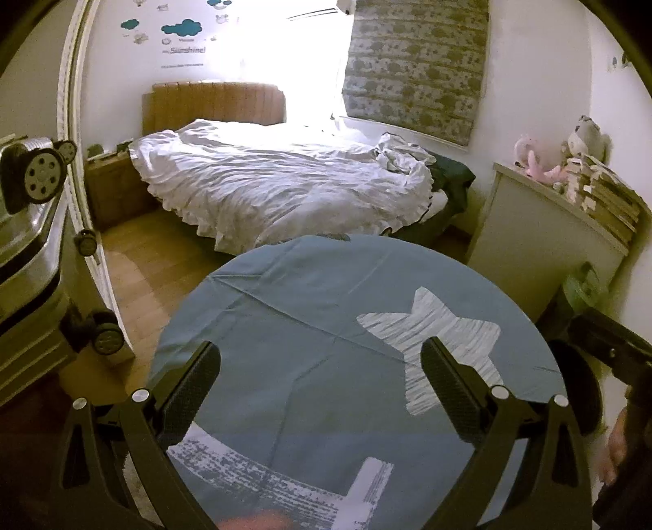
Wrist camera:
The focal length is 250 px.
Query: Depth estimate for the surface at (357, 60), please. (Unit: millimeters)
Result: Around 1680mm.
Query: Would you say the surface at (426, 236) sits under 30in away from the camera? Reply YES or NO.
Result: NO.
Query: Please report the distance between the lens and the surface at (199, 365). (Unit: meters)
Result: Around 0.086m.
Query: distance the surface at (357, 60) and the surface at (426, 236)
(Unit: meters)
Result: Around 1.851m.
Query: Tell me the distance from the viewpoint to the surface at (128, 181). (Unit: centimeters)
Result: Around 137.2cm.
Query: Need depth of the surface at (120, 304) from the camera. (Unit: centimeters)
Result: Around 92.7cm.
